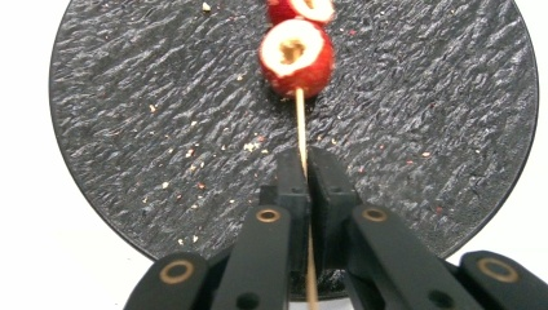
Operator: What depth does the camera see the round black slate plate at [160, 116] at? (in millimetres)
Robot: Depth: 121 millimetres.
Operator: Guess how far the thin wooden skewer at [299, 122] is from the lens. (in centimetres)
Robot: Somewhere near 11.2 centimetres.
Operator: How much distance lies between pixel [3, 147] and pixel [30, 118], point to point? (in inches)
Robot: Roughly 0.7 inches in a straight line.
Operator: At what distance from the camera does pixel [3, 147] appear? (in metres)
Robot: That's 0.132 metres.
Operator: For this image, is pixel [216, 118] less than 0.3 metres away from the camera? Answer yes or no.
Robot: Yes.
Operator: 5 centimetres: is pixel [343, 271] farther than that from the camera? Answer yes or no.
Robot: Yes.
